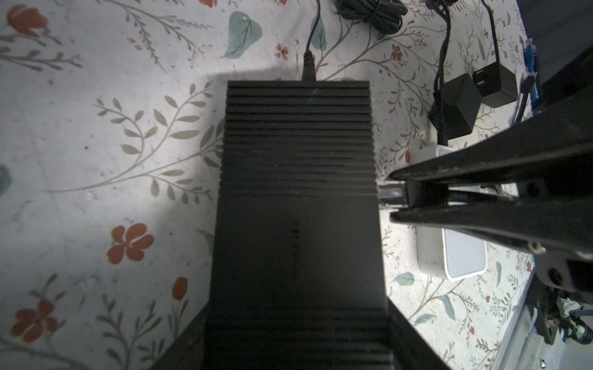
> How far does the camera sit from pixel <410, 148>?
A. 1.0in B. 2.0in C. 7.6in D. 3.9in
C
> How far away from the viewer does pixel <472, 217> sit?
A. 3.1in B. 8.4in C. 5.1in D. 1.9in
A
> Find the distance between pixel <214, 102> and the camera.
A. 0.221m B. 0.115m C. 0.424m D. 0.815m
B
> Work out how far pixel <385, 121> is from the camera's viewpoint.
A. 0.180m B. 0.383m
A
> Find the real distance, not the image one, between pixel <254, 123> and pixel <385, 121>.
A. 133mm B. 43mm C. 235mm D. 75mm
A
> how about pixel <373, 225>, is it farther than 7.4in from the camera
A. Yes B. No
B
